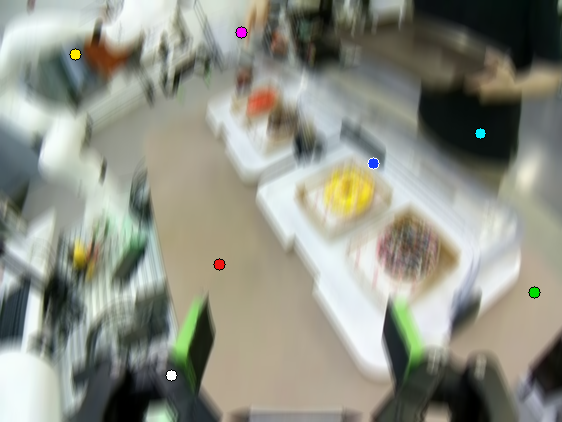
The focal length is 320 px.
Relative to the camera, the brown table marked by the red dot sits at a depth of 58.8cm.
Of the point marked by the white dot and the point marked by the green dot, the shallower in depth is the point marked by the white dot.
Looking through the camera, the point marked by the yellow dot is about 287.6cm away.
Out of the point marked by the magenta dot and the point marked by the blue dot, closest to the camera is the point marked by the blue dot.
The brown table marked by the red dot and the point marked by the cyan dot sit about 62.7cm from each other.
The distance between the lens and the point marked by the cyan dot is 60.4cm.
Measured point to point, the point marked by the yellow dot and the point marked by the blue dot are 392.4cm apart.
